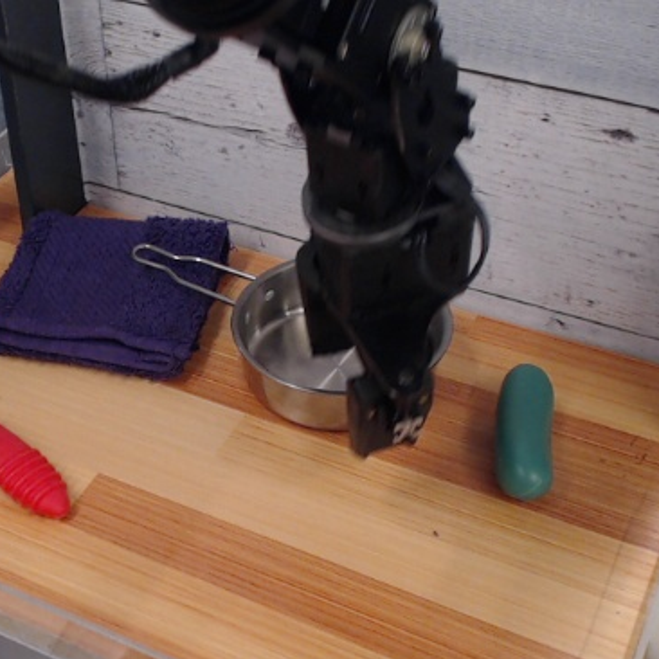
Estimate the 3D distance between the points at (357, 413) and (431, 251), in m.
0.064
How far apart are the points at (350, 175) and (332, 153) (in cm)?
0.9
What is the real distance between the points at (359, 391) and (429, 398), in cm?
2.7
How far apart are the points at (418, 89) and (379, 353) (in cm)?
10.1
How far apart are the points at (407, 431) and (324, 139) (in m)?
0.111
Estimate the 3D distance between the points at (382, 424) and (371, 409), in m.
0.012
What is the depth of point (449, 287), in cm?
38.8
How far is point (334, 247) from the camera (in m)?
0.370
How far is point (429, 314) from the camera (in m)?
0.386
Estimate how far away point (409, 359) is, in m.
0.376
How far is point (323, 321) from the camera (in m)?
0.450
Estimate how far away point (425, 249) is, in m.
0.368
